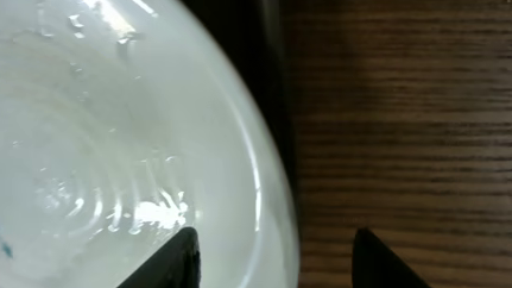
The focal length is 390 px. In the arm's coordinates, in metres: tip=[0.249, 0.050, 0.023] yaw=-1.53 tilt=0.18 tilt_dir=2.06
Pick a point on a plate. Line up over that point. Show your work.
Plate: pixel (98, 145)
Going straight down, the gripper lands at: (289, 176)
Offset right in the picture ≈ -0.063 m
Offset up in the picture ≈ 0.004 m
Picture right, in the arm's axes = (cos(yaw), sin(yaw)) = (cos(-1.53), sin(-1.53)) = (0.041, -0.999)
Picture up, in the arm's axes = (-sin(yaw), cos(yaw)) = (0.999, 0.041)
Move = offset right * picture right + offset up * picture up = -0.063 * (0.041, -0.999) + 0.004 * (0.999, 0.041) = (0.001, 0.063) m
Goal = tip + move = (0.249, 0.050) + (0.001, 0.063) = (0.250, 0.113) m
Distance to move = sqrt(0.001^2 + 0.063^2) = 0.063 m
Lined up to begin with (within 0.02 m)? 0.063 >= 0.02, so no
